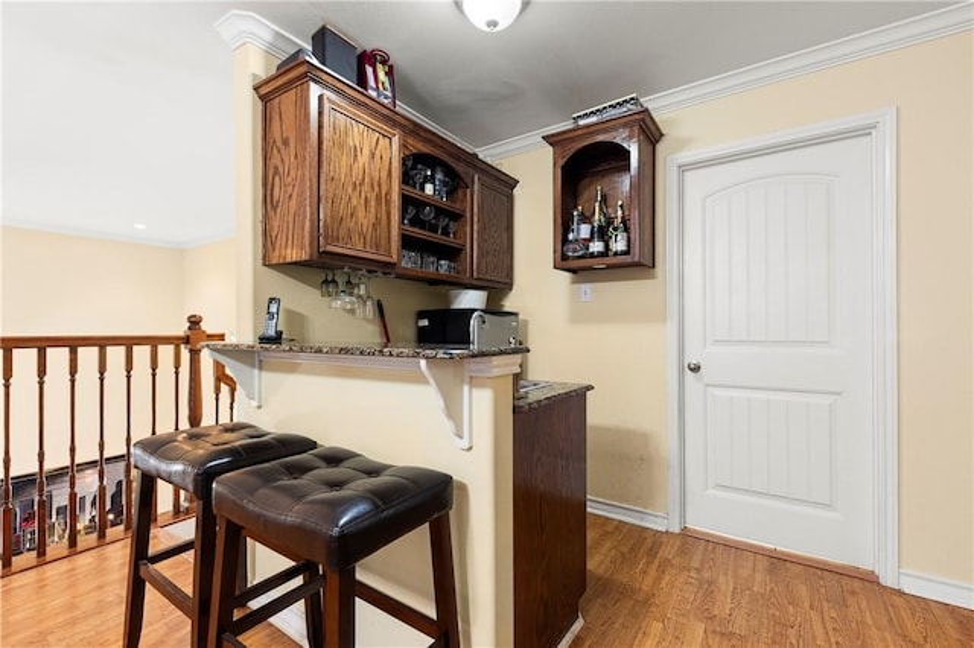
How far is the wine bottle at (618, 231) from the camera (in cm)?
241.4
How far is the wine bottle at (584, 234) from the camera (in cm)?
250.8
